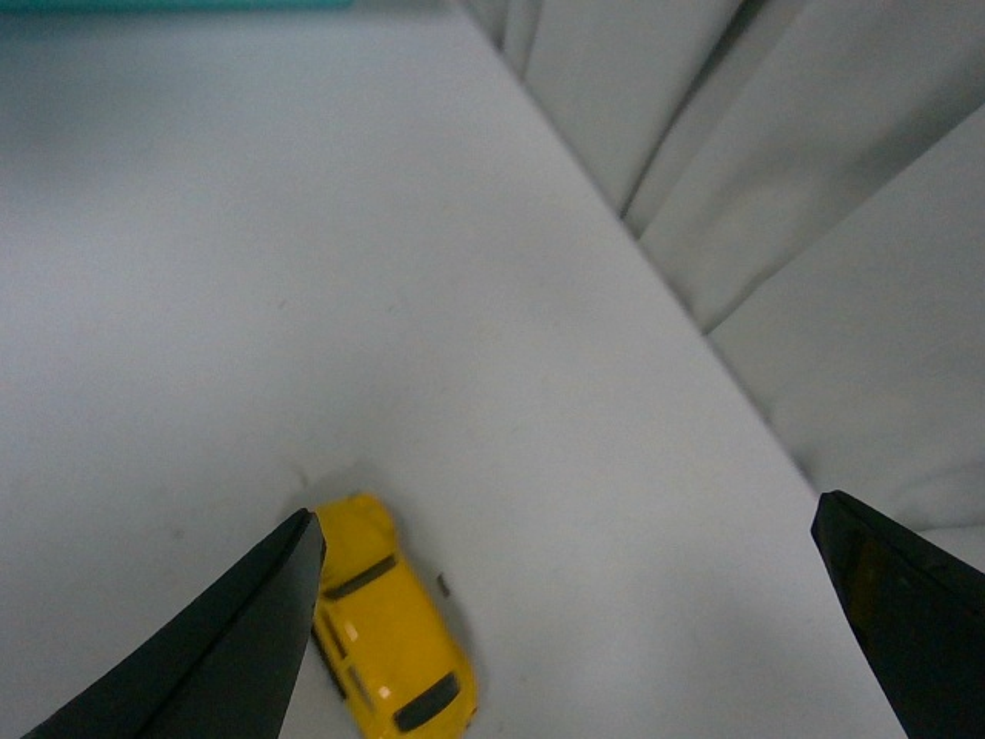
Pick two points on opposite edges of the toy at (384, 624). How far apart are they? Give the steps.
Actual size: about 4.4 cm
Edges: (325, 655), (432, 601)
Apparent size = sqrt((432 - 325)^2 + (655 - 601)^2) = 120 px
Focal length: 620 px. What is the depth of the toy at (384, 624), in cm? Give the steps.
Distance = focal length * actual size / apparent size = 620 * 4.4 / 120 = 22.7 cm
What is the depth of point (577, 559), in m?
0.30
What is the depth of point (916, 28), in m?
0.22
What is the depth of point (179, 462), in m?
0.27
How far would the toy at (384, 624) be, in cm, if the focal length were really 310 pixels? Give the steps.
Distance = focal length * actual size / apparent size = 310 * 4.4 / 120 = 11.4 cm
